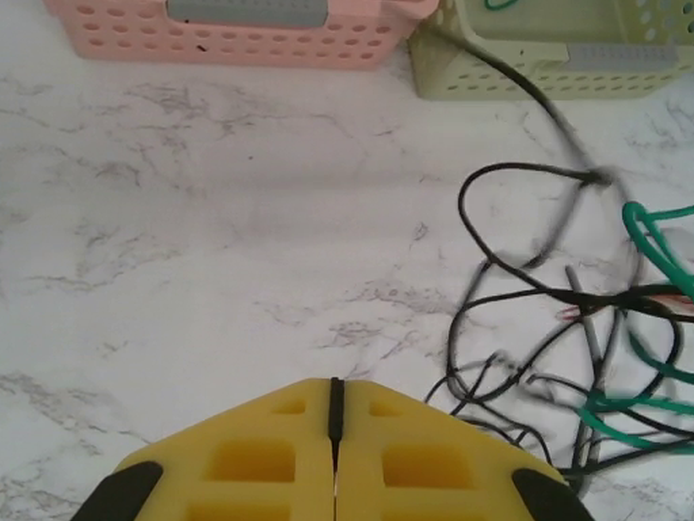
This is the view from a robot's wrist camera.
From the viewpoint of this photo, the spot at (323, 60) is 33.5 centimeters away.
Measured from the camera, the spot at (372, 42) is 31.7 centimeters away.
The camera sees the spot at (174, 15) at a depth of 25.2 centimeters.
